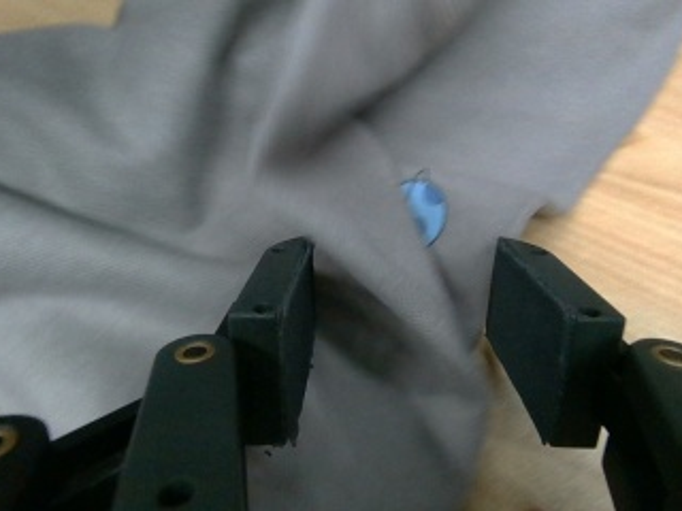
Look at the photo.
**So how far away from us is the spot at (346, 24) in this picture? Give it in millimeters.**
134 millimeters

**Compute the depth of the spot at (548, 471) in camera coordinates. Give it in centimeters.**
9.8 centimeters

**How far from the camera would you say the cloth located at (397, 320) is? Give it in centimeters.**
9.4 centimeters

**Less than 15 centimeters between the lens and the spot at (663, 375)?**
yes

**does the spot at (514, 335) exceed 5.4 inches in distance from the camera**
no

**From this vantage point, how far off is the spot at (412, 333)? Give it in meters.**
0.093 meters

